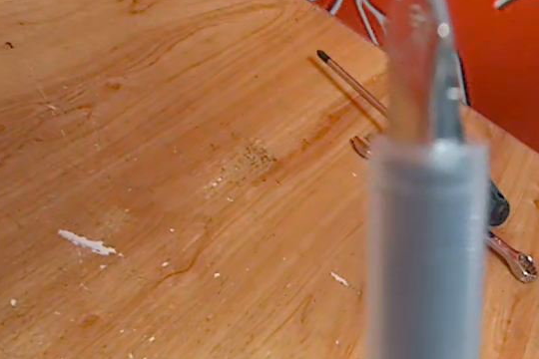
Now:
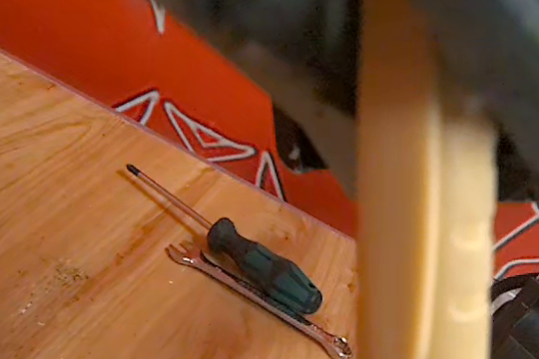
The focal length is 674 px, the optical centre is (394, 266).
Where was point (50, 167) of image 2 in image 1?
[244, 46]
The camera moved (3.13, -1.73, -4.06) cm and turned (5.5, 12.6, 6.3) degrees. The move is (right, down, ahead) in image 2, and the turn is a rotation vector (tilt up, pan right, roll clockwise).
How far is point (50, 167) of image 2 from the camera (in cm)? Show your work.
Match in image 1: (244, 46)
Lens distortion: small, but non-square pixels can throw off triangulation
Depth by eye ≈ 54.9 cm
